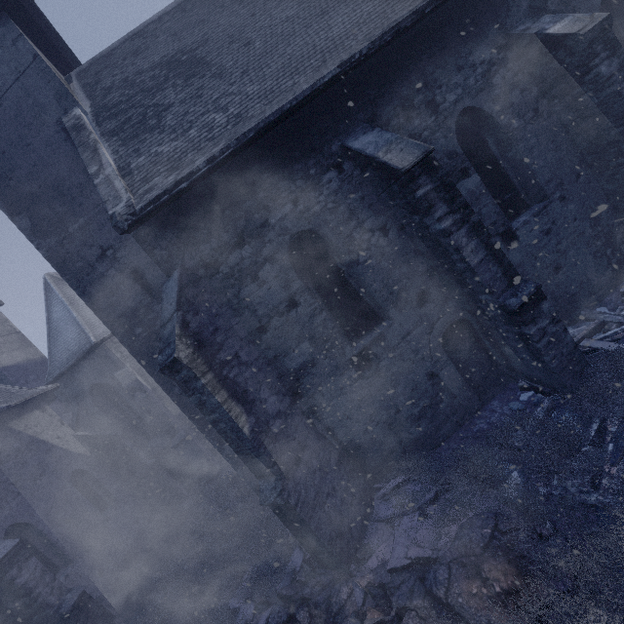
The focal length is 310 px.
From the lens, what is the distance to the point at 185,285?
5.49 meters

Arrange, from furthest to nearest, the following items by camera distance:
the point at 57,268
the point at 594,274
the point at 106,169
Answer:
1. the point at 57,268
2. the point at 594,274
3. the point at 106,169

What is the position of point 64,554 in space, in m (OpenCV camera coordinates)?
(-7.48, 7.33, 9.44)

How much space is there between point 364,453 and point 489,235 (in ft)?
15.8

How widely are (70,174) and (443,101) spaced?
8729 mm

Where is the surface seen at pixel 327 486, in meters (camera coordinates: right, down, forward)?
(0.28, 3.19, 5.73)

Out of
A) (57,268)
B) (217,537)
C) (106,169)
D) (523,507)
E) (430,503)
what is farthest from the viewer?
(217,537)

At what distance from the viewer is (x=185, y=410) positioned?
27.0 ft

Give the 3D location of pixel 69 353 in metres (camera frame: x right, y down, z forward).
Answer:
(-10.45, 1.79, 13.45)

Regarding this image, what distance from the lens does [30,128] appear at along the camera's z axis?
295 inches

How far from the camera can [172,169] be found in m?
5.81

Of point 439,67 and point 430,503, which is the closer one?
point 430,503

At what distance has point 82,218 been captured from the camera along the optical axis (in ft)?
25.3

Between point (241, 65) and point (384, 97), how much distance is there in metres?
3.25

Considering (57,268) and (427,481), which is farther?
(57,268)

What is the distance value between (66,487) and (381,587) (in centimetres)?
1173

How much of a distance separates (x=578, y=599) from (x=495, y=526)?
1.11 m

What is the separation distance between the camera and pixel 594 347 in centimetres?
596

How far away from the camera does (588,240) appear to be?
7.02m

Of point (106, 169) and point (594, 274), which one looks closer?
point (106, 169)

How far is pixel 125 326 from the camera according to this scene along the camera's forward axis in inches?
313

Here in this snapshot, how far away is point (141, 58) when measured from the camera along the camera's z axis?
326 inches

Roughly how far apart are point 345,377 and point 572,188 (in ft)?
21.4
